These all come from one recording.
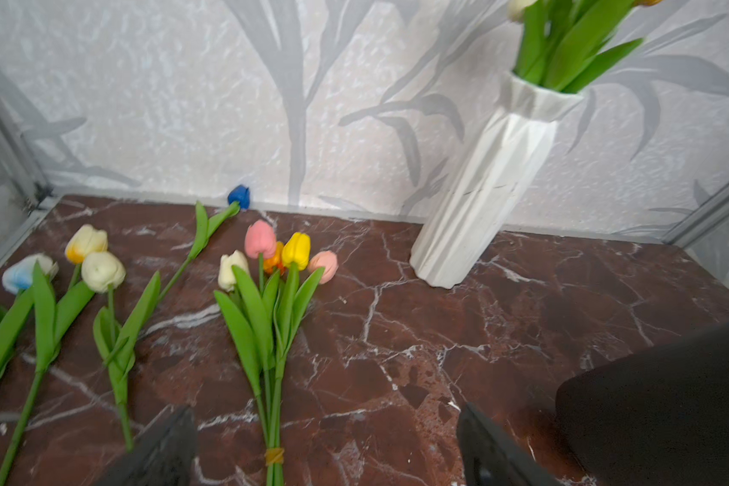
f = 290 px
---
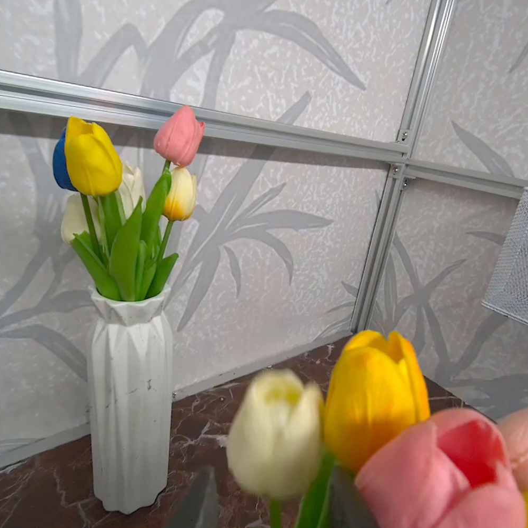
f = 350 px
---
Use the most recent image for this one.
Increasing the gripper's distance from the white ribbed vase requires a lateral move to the right.
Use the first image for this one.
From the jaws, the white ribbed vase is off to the right as seen in the photo.
